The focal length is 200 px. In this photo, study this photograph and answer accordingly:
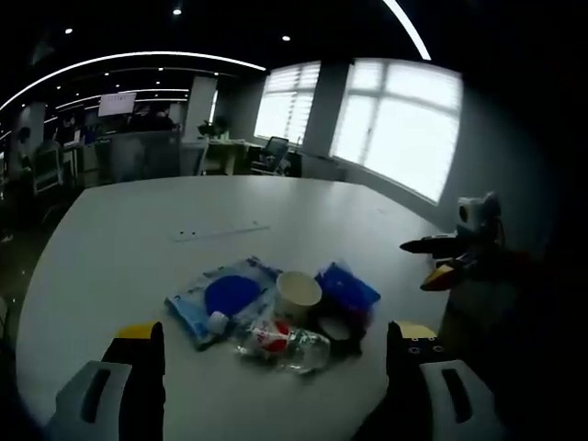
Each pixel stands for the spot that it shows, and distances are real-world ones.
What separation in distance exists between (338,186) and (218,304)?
1.012 meters

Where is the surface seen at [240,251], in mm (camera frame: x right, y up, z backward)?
(-107, -43, -450)

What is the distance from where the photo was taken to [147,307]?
0.860 feet

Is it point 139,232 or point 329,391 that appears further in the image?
point 139,232

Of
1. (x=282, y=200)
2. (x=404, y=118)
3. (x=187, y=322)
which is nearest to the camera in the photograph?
(x=187, y=322)

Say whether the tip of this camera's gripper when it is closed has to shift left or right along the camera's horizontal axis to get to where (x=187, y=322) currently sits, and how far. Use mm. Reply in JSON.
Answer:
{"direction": "left", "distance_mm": 157}

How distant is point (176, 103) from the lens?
3912 millimetres

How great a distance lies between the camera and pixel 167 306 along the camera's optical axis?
0.914 ft

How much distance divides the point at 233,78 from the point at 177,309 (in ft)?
20.251

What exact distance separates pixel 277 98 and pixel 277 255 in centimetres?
421.1

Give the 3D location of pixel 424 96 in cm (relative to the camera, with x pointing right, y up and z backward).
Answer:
(160.1, 157.6, -136.9)

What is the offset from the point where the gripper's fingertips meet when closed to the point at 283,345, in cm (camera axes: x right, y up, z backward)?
(-0.1, -10.2, -10.9)

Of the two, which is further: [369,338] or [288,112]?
[288,112]

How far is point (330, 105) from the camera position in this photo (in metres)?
2.468

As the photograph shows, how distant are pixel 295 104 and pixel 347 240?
352.1 cm

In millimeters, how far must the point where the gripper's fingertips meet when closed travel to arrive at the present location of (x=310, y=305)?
152

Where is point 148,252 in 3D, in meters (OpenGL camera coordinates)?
(-0.324, -0.045, -0.376)

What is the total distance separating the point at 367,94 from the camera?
1.986 metres

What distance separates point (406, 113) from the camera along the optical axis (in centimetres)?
164.5

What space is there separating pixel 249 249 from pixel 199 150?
3.560 feet

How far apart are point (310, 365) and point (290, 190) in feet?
2.486

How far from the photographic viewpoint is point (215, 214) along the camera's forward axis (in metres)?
0.578

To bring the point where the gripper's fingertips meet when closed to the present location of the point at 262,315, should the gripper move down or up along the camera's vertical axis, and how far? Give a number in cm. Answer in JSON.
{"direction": "down", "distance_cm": 7.5}

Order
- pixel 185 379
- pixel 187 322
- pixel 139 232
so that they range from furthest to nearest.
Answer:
pixel 139 232 > pixel 187 322 > pixel 185 379

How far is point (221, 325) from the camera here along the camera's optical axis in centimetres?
26.4

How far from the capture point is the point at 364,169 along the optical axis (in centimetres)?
229.3
